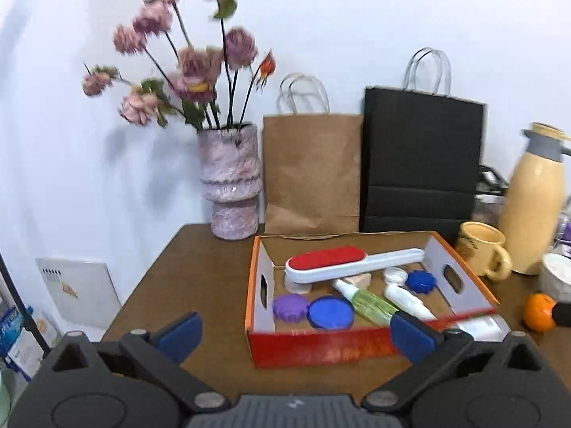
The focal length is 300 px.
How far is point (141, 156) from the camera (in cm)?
66.5
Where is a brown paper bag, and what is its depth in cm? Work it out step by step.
Position in the image: (310, 153)
Edge pixels: (264, 173), (359, 173)
Apparent size = 359 - 264 = 95 px
True size ≈ 20.4 cm
Distance = focal length × true size / apparent size = 300 × 20.4 / 95 = 64.4 cm
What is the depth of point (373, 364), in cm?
34.0
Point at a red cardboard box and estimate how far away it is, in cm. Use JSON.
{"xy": [277, 344], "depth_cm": 31.1}
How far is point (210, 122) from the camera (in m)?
0.517
